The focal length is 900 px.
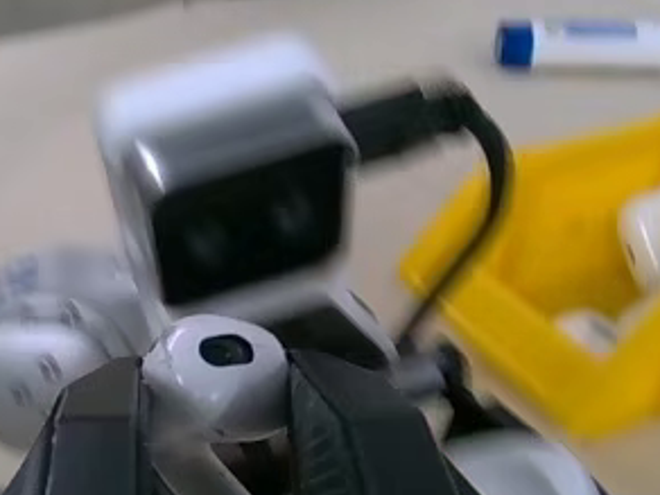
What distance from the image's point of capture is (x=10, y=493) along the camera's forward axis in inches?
2.64

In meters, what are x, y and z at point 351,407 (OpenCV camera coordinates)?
(0.002, 0.014, 0.079)

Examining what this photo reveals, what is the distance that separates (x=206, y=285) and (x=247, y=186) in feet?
0.085

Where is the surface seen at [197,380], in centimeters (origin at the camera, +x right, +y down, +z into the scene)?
(-1.5, 1.5, 9.8)

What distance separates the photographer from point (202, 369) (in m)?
0.099

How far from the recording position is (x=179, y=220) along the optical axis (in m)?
0.170

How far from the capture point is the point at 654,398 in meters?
0.387

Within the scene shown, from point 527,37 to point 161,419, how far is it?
0.694 m

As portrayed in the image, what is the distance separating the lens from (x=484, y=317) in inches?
16.29

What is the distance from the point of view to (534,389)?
39.8 centimetres

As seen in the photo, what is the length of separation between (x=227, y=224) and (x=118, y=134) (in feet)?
0.089

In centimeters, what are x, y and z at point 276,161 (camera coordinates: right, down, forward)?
(-1.1, -1.6, 17.1)

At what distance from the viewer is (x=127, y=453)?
0.232 ft

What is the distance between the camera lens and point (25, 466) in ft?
0.228

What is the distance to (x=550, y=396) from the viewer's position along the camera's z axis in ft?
1.280
